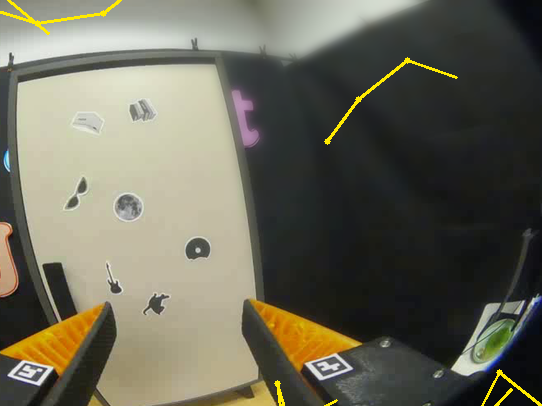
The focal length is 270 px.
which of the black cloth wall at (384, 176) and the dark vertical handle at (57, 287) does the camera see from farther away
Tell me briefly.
The black cloth wall is the more distant one.

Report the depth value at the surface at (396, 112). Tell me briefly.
98.2 centimetres, roughly.

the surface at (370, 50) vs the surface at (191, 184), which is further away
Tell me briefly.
I'd go with the surface at (370, 50).

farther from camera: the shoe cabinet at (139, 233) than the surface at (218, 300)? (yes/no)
No.

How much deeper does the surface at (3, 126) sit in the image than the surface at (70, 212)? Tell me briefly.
23.0 centimetres more distance.

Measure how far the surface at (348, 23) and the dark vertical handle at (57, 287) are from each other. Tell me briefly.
They're about 187.5 centimetres apart.

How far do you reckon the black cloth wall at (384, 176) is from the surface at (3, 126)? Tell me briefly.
Roughly 148.8 centimetres.

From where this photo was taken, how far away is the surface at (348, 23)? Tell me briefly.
It's about 124.3 centimetres away.

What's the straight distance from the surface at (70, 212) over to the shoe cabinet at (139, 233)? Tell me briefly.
The distance is about 10.7 centimetres.

